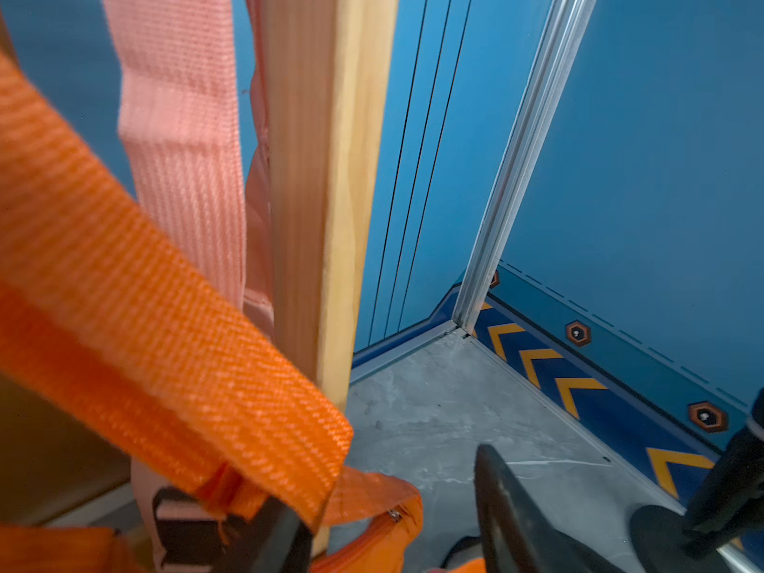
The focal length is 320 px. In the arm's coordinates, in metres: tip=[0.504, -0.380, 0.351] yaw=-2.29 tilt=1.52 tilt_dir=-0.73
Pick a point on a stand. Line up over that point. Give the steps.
Stand: pixel (730, 492)
Where the gripper would land: below the image
Error right in the image ~ 0.380 m
Error up in the image ~ 0.127 m
Image right, in the arm's axes = (cos(yaw), sin(yaw)) = (cos(-2.29), sin(-2.29)) = (-0.659, -0.752)
Image up, in the arm's axes = (-sin(yaw), cos(yaw)) = (0.752, -0.659)
Move = error right * image right + error up * image up = 0.380 * (-0.659, -0.752) + 0.127 * (0.752, -0.659) = (-0.155, -0.369) m
New position = tip + move = (0.504, -0.380) + (-0.155, -0.369) = (0.349, -0.749) m
Length of the move = sqrt((-0.155)**2 + (-0.369)**2) = 0.400 m
Lined up to begin with (within 0.02 m)? 0.400 >= 0.02, so no
